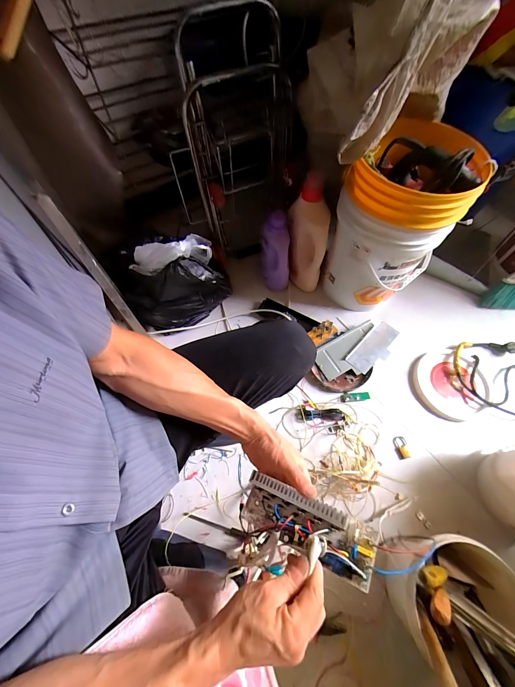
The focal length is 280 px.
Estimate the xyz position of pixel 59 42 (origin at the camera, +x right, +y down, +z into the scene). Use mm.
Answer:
(-435, -661, 607)

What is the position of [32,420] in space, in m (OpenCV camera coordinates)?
(-0.184, 0.063, 0.227)

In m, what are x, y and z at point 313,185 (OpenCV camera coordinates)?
(0.166, -0.465, 0.814)

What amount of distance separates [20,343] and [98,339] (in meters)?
0.098

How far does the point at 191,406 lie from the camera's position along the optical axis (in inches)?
16.21

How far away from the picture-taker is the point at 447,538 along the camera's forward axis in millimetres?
567

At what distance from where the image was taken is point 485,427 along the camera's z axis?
31.65 inches

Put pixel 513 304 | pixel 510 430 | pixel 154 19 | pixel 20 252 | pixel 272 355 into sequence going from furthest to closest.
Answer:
1. pixel 513 304
2. pixel 510 430
3. pixel 154 19
4. pixel 272 355
5. pixel 20 252

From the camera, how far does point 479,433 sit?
0.802m

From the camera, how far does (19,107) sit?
655 mm

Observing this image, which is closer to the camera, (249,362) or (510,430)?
(249,362)

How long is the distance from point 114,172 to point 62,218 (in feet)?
0.879

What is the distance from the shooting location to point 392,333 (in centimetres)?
90.5

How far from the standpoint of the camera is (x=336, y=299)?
986mm

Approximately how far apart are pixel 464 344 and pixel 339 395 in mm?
458

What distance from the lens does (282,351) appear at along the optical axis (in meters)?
0.463

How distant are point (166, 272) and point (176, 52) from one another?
0.494 meters

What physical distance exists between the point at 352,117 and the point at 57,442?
2.477ft

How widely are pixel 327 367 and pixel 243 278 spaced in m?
0.448

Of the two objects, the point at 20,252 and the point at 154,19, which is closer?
the point at 20,252

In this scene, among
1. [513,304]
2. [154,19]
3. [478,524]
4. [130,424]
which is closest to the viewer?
[130,424]

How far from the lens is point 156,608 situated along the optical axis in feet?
1.145
